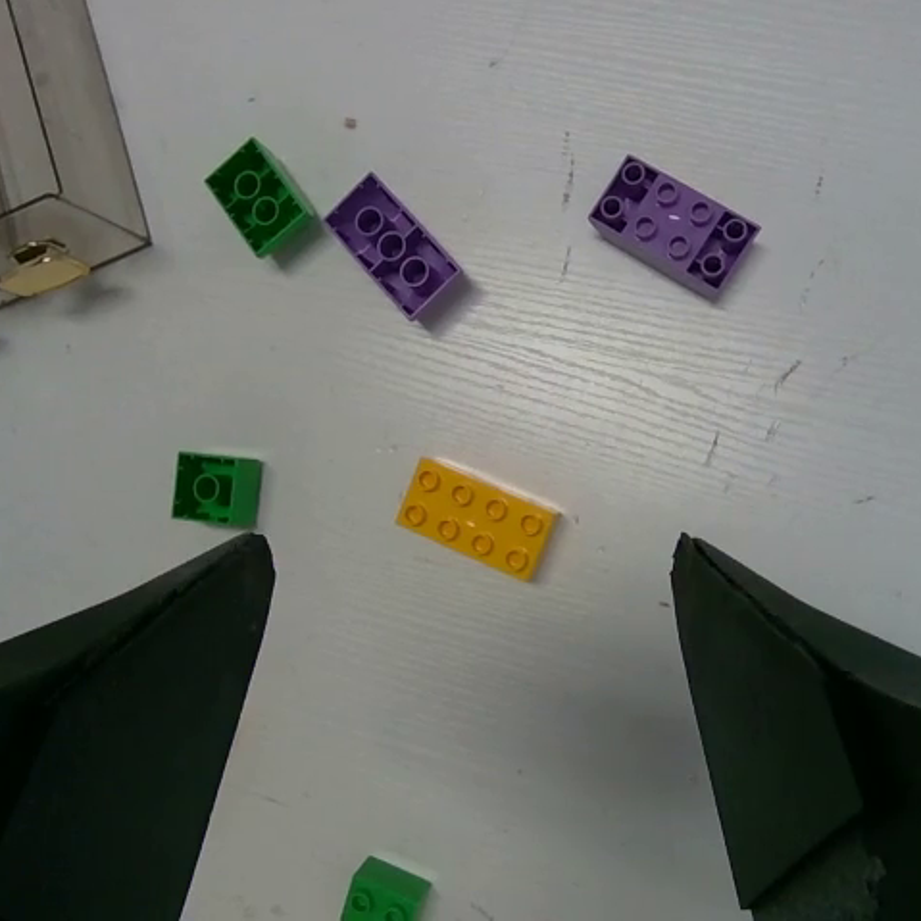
**Suppose the purple lego near (648,214) got nudged directly toward the green rectangular brick near (383,893). Would it move to the left or right in the image?**
left

**If a vertical line through the gripper splits the frame and I delete the piece holding the green lego near (260,199), is it the left or right piece that gets deleted?**
left

**Turning the photo 90 degrees so its right edge becomes the bottom, would the green lego near (260,199) be below or above the gripper?**
above

**Which side edge, left or right, would the purple lego near (648,214) leave the frame through if it took the longest horizontal path out?**
left

